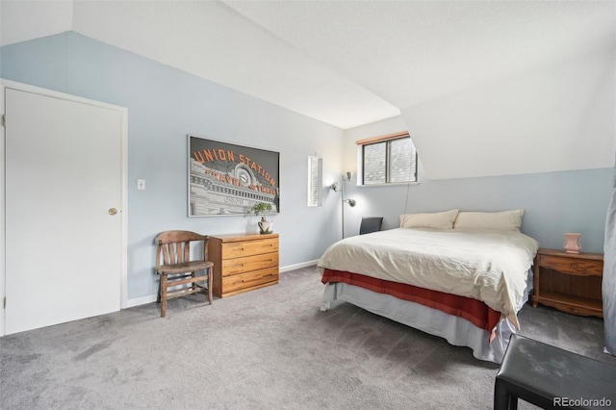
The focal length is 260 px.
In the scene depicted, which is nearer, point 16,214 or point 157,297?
point 16,214

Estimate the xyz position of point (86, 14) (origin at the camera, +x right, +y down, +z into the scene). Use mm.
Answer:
(-1833, -1571, 2131)

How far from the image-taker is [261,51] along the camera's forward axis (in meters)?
2.59

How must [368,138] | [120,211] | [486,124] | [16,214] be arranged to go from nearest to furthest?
[16,214], [120,211], [486,124], [368,138]

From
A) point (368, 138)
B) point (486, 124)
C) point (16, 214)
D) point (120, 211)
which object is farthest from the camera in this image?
point (368, 138)

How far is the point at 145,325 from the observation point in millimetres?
2258

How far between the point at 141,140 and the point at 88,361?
2013mm

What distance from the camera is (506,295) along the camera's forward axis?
160 cm

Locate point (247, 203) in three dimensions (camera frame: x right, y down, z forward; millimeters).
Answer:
(-840, -20, 3600)

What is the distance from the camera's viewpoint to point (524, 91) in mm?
2619

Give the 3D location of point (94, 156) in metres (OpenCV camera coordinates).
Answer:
(-2.02, -0.46, 2.44)

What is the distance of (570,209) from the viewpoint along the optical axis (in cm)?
293

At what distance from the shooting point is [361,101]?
3.80 m

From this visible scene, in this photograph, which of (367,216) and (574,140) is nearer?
(574,140)

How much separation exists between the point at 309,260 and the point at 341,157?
6.97 feet

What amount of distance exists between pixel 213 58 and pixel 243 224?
6.63 ft

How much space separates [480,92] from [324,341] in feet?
9.85

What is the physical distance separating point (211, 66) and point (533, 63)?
10.5 feet

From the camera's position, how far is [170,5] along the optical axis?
2.01 meters

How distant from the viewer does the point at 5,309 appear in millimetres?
2068

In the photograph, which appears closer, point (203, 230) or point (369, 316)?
point (369, 316)

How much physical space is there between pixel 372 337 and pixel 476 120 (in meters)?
2.74

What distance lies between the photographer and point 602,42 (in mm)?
2053
